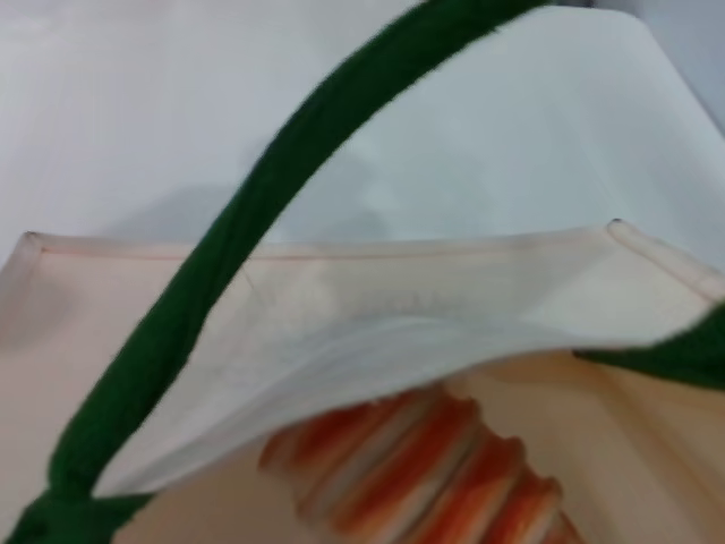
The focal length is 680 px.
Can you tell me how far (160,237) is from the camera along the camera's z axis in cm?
39.7

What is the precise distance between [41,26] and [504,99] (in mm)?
359

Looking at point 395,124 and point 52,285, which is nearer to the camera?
point 52,285

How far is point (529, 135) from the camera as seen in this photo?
1.672 feet

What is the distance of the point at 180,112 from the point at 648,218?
326 mm

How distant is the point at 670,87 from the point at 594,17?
0.12 m

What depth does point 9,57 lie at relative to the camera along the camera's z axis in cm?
49.0

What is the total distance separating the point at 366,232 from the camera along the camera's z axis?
1.389 feet

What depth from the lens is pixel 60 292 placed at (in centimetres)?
35.8

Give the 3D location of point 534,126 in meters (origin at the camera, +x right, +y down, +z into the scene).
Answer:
(0.123, -0.111, 0.518)

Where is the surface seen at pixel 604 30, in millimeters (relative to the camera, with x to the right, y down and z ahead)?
(213, -222, 630)

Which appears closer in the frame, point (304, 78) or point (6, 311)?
point (6, 311)

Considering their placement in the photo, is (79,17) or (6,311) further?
(79,17)

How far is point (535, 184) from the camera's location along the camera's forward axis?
0.47m

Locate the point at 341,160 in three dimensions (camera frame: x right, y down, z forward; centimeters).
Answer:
(-2.0, -7.8, 46.9)

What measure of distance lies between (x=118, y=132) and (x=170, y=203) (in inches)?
3.22

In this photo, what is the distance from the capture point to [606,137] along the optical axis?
1.699ft

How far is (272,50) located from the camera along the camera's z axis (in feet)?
1.78

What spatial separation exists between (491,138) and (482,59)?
0.359 ft

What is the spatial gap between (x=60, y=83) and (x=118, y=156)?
0.298 feet

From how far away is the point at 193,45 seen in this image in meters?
0.54
